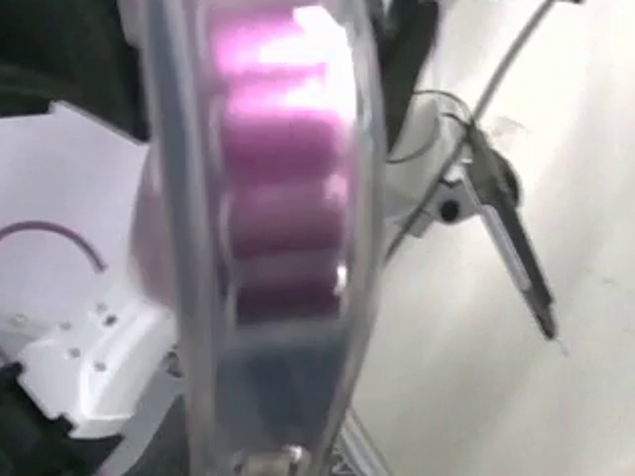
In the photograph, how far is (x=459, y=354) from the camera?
156.5 cm

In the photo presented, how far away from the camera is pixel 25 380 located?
0.507m

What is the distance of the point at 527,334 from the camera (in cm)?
164.2

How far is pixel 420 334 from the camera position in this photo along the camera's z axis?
146.5cm

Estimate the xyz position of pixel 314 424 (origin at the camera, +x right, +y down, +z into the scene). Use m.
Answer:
(0.000, 0.017, 0.076)

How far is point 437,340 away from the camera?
59.16 inches

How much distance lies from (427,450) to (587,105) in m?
0.796

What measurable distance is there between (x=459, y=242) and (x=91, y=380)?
93.0 cm

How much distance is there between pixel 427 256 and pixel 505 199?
24.44 inches

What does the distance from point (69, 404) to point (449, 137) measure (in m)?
0.518

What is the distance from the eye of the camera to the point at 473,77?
113.9 centimetres

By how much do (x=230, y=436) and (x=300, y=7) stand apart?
0.120 feet

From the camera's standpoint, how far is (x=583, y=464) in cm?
215.7

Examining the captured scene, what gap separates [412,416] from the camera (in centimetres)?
162.6

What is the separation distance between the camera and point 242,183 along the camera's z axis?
0.063 m

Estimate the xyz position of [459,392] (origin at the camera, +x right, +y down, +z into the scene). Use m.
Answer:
(0.273, 0.299, 1.660)

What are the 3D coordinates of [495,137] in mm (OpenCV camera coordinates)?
(250, -139, 1241)
